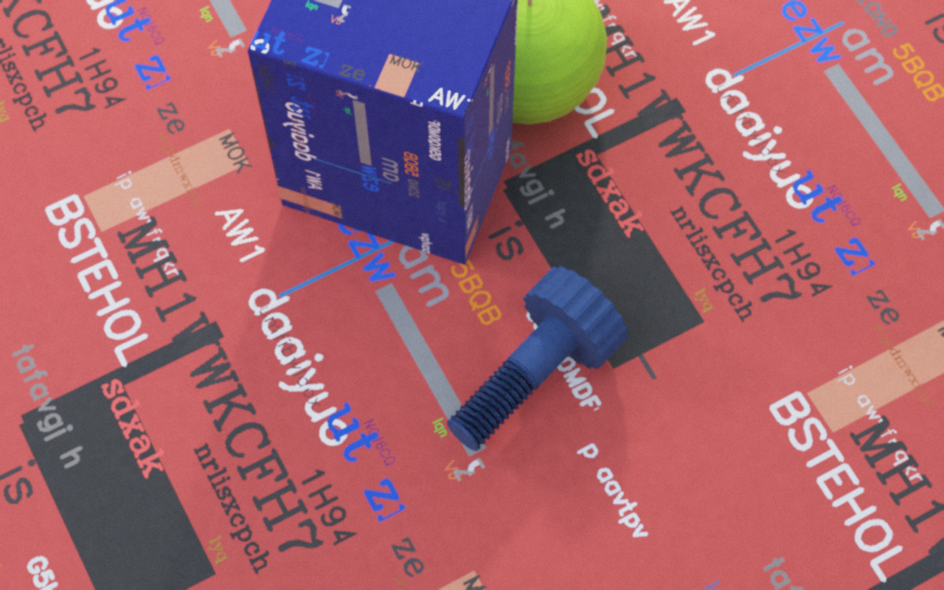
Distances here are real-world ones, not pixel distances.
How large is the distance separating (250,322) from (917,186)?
333 millimetres

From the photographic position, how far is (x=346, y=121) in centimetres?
73.4

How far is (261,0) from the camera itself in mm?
887

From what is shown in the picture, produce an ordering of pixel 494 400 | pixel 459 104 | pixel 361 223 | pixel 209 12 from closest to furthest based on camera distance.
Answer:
pixel 459 104 < pixel 494 400 < pixel 361 223 < pixel 209 12

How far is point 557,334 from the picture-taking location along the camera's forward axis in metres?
0.776

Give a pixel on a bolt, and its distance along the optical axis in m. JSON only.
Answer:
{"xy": [555, 338], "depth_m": 0.775}

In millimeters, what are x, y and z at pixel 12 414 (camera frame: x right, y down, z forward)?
(-214, 56, 796)

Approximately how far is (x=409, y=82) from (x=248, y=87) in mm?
188

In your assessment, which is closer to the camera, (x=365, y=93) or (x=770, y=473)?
(x=365, y=93)

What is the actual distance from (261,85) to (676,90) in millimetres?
236

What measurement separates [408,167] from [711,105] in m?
0.189

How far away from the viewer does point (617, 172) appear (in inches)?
33.35

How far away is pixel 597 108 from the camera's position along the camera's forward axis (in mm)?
861

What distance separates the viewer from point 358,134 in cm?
74.1

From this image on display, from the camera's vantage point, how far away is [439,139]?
0.719 metres

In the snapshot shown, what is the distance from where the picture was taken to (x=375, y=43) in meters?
0.708

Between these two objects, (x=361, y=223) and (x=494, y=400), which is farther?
(x=361, y=223)

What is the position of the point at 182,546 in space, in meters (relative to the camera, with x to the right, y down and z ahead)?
(-0.130, 0.113, 0.771)
